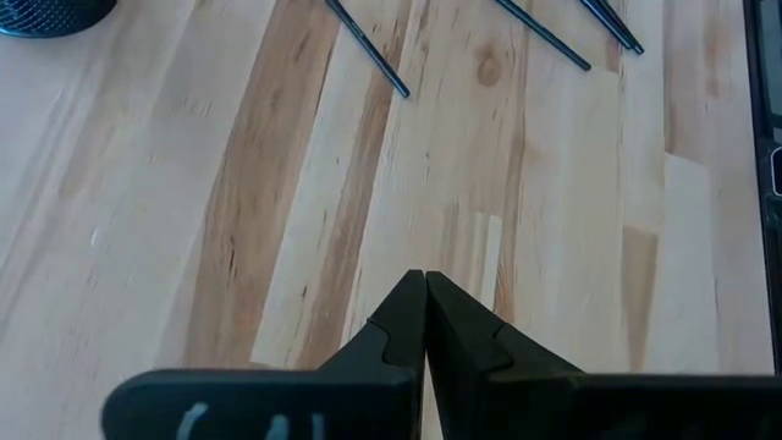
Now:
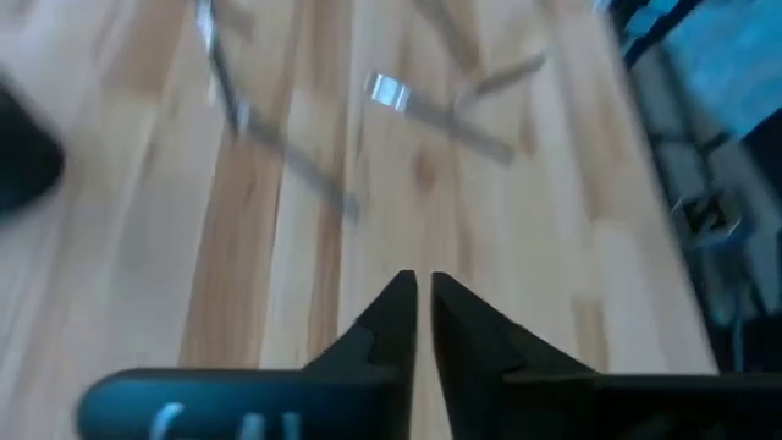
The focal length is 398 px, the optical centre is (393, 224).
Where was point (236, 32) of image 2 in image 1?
out of view
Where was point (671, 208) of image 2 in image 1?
[767, 153]
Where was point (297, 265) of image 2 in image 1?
[339, 134]
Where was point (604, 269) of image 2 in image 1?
[668, 205]
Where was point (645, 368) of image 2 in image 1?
[691, 315]
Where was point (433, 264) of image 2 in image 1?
[481, 161]
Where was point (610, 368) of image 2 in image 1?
[652, 306]
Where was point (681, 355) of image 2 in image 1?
[736, 310]
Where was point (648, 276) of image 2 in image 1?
[718, 223]
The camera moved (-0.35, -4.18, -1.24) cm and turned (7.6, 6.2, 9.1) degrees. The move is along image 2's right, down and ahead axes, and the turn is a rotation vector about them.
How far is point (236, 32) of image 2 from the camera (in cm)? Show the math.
Match in image 1: out of view, so can't triangulate
Estimated depth ≈ 31.4 cm
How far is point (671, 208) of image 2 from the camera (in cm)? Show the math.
Match in image 1: (767, 153)
Lens distortion: small
Corrected for the turn = (767, 153) rotated by (-7.6, -6.2, -9.1) degrees = (676, 161)
Parallax in y = 161 − 208 = -47 px
Pixels from centre = 161 − 224 = -63 px
Depth = (focal length × move down − pixels from centre × move ahead) / parallax = (398 × (-4.18) − (-63) × (-1.24)) / (-47) = (-1663.64 − 78.12) / (-47) = -1741.76 / (-47) = 37.1 cm
